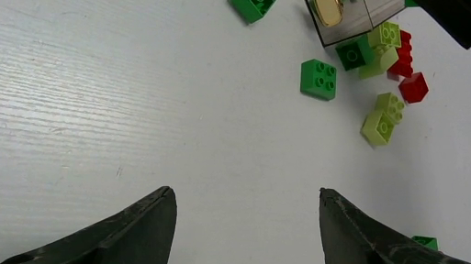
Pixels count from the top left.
**Is the horizontal gap from the dark green lego at 354,53 to the left edge bigger than half the image width?**
yes

**To shift a digital zoom from framing the small green lego at 252,0 to framing the lime rounded brick at 377,128, which horizontal direction must the view pan in the image, right or left?**
right

**Suppose the robot picks up the dark green lego at 354,53, then the small green lego at 252,0. Which way does its hand move between the picks, left or right?**
left

**If this image loads line by line from the bottom up, which of the dark green lego at 354,53 or the small green lego at 252,0 appears on screen first?**
the dark green lego

**If you cropped rows off the bottom of the photo one at a time, which of the lime rounded brick at 377,128 or the small green lego at 252,0 would disappear first?**
the lime rounded brick

